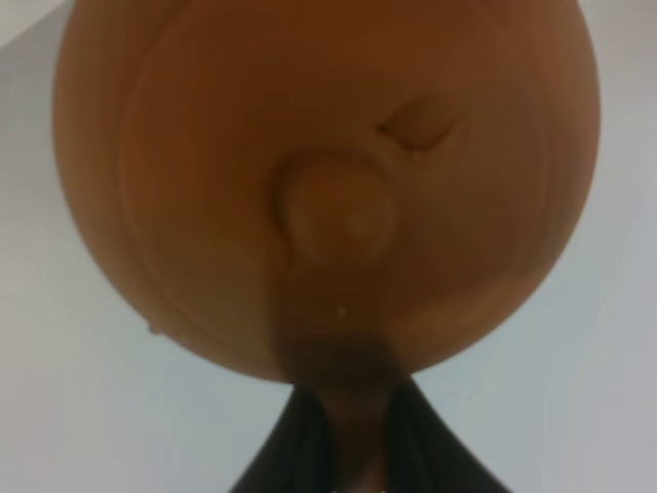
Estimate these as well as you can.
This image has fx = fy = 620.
The surface at (652, 303) and the surface at (404, 444): which of them is farther from the lens?
Answer: The surface at (652, 303)
What distance is there between the surface at (655, 150) and the surface at (652, 303)?
Answer: Around 4.4 cm
Report the depth value at the surface at (401, 448).
Answer: Around 9.2 cm
camera to the surface at (522, 468) distance pls
Answer: Around 19.6 cm
What's the camera depth reading for the surface at (299, 408)?
Answer: Around 10.4 cm
